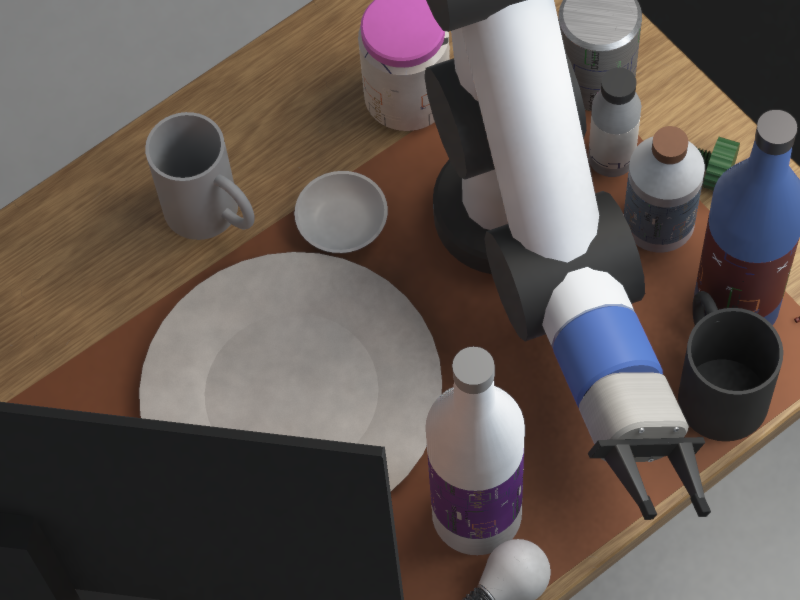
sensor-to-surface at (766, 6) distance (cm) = 221
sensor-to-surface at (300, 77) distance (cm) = 199
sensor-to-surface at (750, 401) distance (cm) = 173
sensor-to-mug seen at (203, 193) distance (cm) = 184
